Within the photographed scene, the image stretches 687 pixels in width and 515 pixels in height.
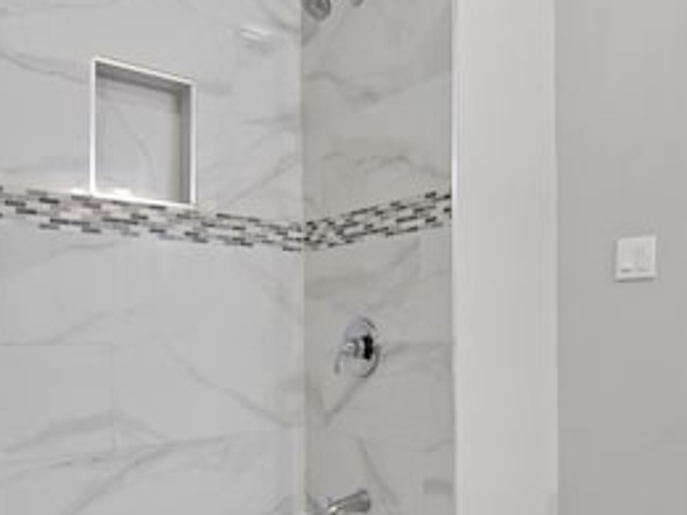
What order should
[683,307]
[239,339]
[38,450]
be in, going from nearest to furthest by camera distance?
[683,307] < [38,450] < [239,339]

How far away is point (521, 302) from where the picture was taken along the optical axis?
1.62m

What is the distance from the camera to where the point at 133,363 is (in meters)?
1.77

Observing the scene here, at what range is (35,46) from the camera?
1755mm

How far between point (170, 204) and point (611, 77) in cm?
120

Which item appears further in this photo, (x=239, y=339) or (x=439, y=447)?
(x=239, y=339)

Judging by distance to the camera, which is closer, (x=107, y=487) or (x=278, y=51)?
(x=107, y=487)

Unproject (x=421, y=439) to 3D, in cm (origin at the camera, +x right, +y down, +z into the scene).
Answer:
(21, 46, 155)

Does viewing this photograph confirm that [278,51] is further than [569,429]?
Yes

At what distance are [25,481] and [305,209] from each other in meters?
1.03

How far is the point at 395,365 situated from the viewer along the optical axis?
5.46 ft

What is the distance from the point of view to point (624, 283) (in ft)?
4.95

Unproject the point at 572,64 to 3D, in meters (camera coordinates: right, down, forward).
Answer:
(0.62, -0.50, 1.71)

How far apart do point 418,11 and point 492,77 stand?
251 mm

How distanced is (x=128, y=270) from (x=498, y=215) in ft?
3.15

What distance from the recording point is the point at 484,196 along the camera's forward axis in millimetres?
1576

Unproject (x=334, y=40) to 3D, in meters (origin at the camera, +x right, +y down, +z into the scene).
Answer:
(0.00, -0.61, 2.01)

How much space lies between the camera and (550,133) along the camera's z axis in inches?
67.9

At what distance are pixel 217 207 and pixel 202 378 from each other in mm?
484

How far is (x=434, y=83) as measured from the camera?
1.62 metres

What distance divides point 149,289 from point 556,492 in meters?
1.22

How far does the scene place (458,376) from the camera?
148 cm

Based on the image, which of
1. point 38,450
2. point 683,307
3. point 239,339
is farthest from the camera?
point 239,339
